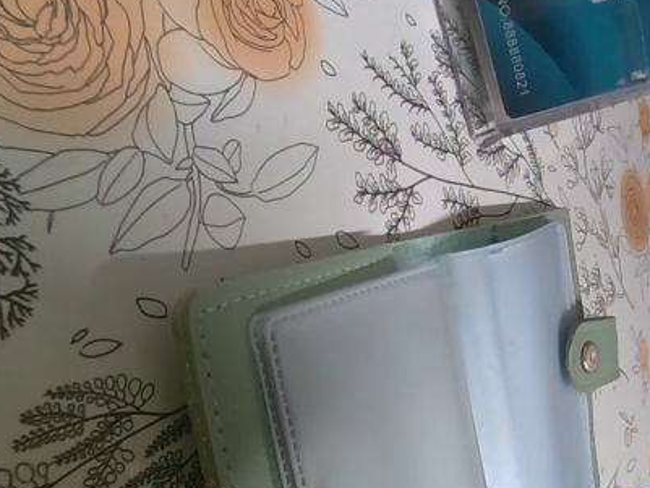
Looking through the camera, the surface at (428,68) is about 16.7 cm away.
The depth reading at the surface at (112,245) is 9.9 cm.
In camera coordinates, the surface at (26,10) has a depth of 9.5 cm.
